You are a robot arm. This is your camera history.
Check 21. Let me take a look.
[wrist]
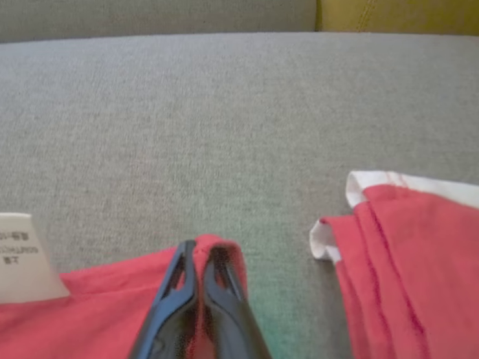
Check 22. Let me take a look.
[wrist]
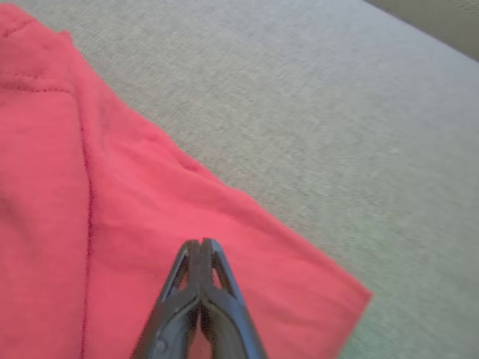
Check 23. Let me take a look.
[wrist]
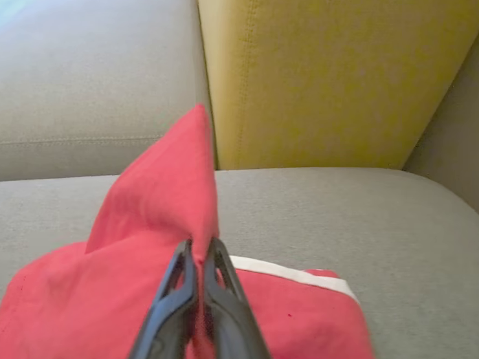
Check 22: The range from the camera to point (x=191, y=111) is 0.201 m.
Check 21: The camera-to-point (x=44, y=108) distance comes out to 0.181 m.
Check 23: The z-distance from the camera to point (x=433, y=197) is 0.407 m.
